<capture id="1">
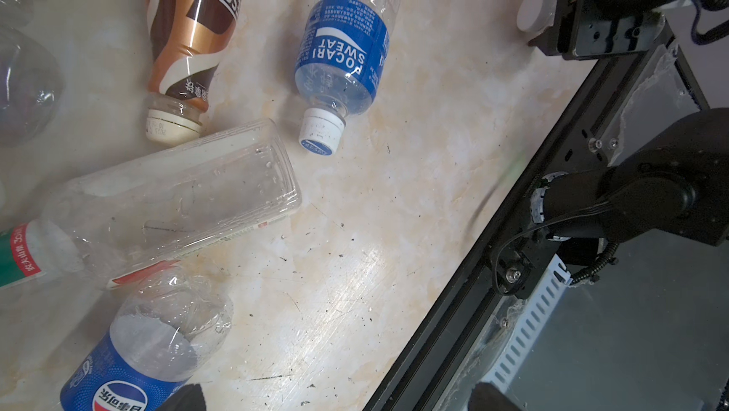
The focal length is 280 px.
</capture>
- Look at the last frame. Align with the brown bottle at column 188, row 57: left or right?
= left
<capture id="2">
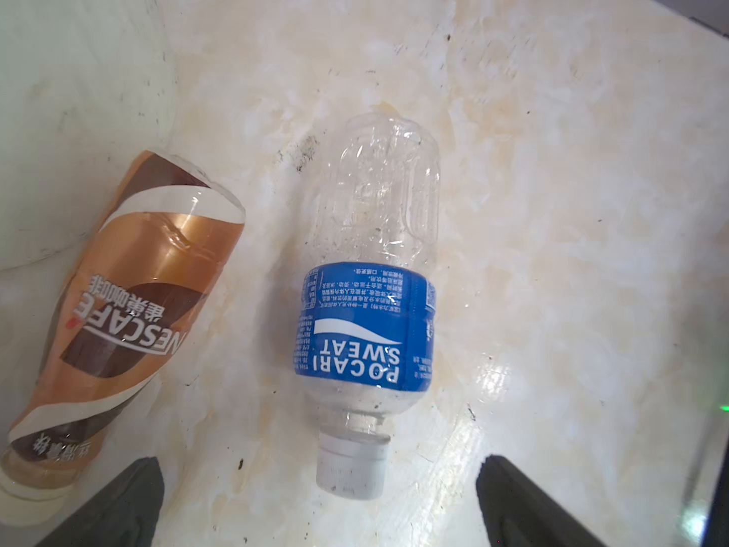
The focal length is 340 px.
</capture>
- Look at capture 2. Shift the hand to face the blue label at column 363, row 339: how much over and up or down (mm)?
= right by 19, then up by 11
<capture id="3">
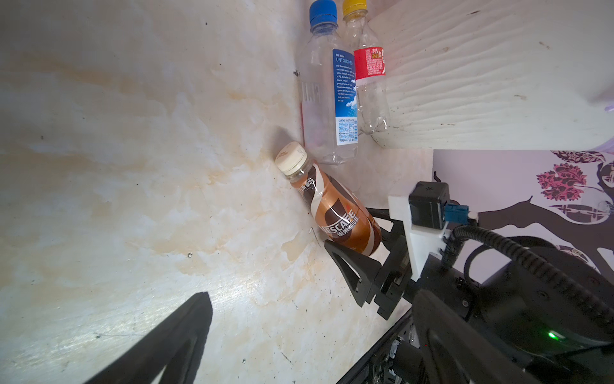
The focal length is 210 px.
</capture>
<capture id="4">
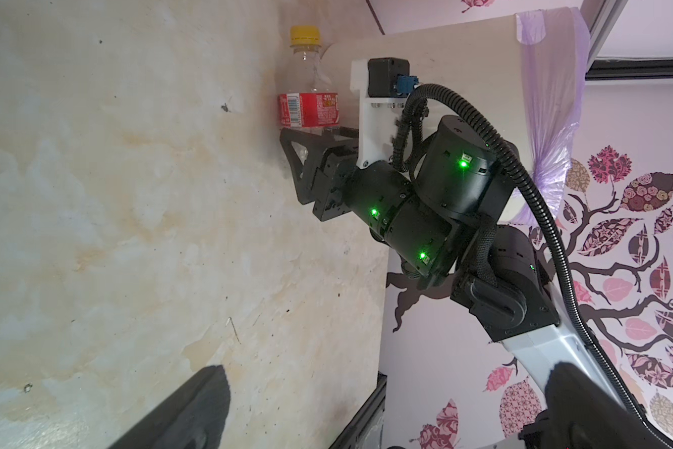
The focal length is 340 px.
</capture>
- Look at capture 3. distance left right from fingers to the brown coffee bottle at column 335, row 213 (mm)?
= right by 31
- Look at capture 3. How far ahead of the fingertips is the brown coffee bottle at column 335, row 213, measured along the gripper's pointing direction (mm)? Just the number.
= 139
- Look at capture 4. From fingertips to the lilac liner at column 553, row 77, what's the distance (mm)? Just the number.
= 314
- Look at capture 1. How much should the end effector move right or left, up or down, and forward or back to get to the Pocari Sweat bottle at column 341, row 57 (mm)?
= right by 7, then up by 105, then forward by 155
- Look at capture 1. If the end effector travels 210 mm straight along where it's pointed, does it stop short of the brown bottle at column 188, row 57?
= no
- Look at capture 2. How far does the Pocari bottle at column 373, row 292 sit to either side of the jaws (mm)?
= right by 24
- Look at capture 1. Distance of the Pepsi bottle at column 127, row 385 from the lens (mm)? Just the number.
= 158
